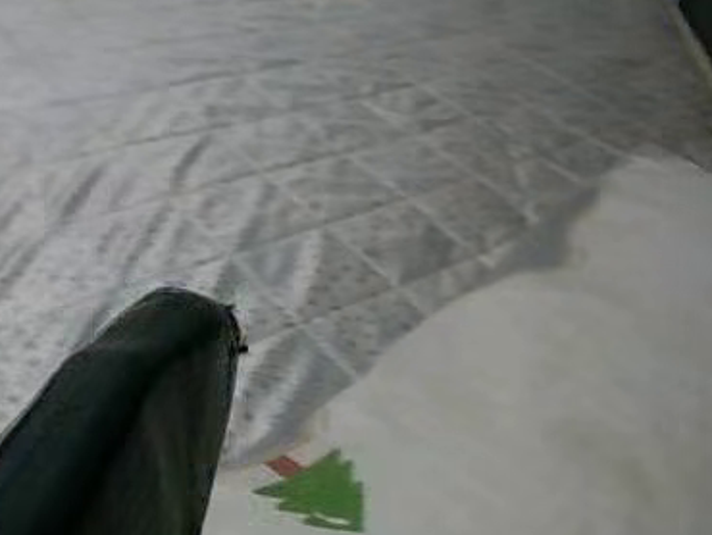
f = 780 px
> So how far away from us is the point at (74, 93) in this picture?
0.848m
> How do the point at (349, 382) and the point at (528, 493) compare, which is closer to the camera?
The point at (528, 493)
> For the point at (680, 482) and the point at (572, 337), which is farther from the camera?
The point at (572, 337)
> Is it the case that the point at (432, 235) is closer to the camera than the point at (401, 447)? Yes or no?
No
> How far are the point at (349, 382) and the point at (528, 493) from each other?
0.261m
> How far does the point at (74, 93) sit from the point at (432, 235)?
0.411m
